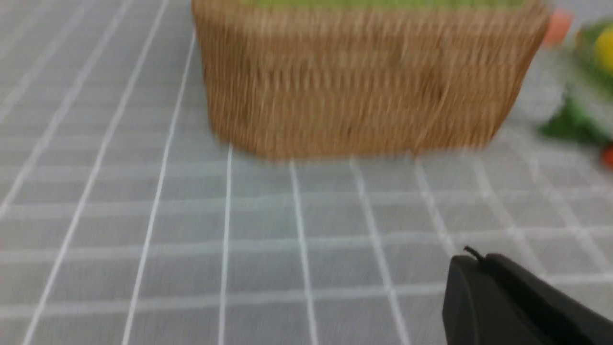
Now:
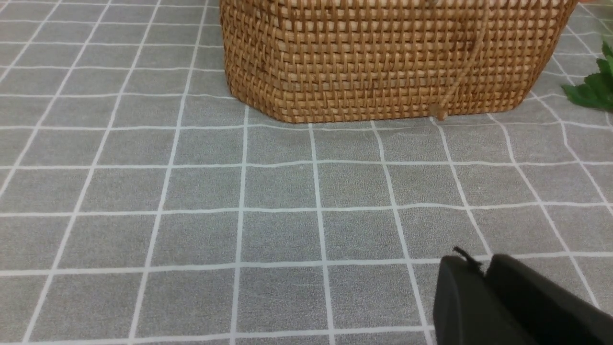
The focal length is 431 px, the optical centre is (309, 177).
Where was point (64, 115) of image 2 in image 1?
[53, 159]
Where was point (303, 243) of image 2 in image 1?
[288, 274]
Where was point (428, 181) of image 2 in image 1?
[407, 211]
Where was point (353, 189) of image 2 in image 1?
[336, 220]
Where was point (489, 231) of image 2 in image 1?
hidden
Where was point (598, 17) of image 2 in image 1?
[563, 56]
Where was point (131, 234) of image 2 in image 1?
[118, 271]
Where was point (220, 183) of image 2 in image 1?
[205, 219]
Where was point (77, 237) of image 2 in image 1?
[64, 276]
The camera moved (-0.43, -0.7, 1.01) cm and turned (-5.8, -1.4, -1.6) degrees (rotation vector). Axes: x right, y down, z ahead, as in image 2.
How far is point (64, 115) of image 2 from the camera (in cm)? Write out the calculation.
Same point in image 1: (53, 159)
Lens distortion: small
Corrected for the turn = (53, 159) rotated by (5.8, 1.4, 1.6) degrees = (66, 109)
Parallax in y = 109 - 115 = -6 px, too small to triangulate
Depth ≈ 32.2 cm
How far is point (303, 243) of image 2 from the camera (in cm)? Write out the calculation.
Same point in image 1: (288, 274)
Lens distortion: small
Corrected for the turn = (288, 274) rotated by (5.8, 1.4, 1.6) degrees = (297, 229)
Parallax in y = 229 - 243 = -14 px
Pixels from centre = 229 - 177 = 52 px
Depth = (focal length · move down - pixels from centre · move ahead) / parallax = (431 · (-0.7) - 52 · 1.01) / (-14) = (-301.7 - 52.52) / (-14) = -354.22 / (-14) = 25.3 cm
